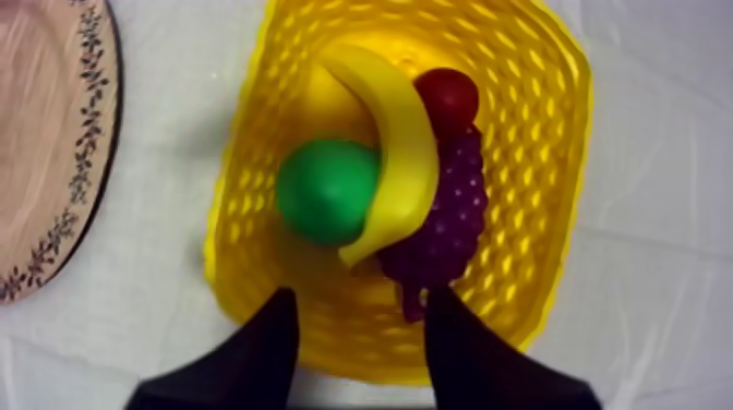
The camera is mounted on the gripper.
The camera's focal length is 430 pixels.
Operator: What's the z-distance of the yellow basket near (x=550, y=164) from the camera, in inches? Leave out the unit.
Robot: 9.3
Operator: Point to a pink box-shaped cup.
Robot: Pink box-shaped cup not visible.
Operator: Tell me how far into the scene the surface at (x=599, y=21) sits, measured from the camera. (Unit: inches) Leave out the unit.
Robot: 12.3
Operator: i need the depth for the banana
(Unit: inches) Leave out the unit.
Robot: 8.9
